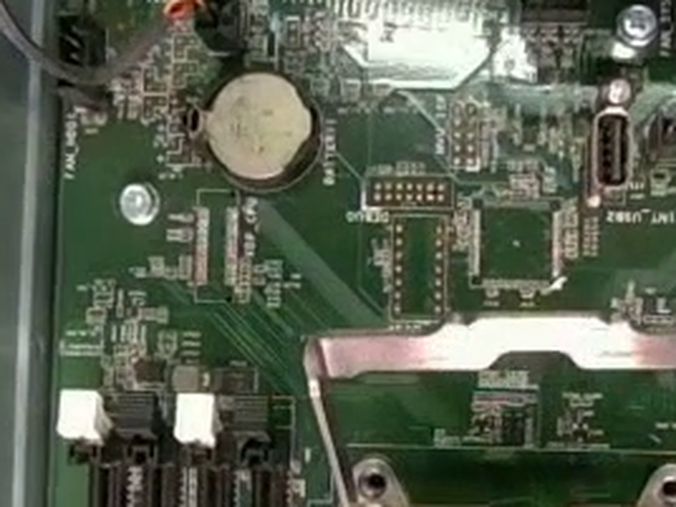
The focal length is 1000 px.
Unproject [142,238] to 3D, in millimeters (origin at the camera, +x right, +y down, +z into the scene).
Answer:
(-37, -3, 199)

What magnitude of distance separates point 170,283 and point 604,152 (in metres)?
0.085

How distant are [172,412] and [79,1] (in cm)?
8.3

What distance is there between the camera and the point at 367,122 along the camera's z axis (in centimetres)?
19.5

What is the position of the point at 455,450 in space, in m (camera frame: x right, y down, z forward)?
(0.022, 0.037, 0.184)

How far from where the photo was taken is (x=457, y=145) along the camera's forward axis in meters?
0.191

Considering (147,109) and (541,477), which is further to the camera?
(147,109)

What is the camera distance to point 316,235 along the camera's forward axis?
194 mm

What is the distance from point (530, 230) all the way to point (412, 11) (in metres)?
0.048

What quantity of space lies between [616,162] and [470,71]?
0.035 metres

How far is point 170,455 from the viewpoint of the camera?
18.6 cm

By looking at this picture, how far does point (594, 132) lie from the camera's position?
0.176m

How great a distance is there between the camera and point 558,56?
190 millimetres

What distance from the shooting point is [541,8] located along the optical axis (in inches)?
7.42

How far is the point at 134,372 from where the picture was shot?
0.196 m

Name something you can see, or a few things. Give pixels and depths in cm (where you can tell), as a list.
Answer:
- round coin battery (263, 127): 19.1 cm
- cpu cover (538, 339)
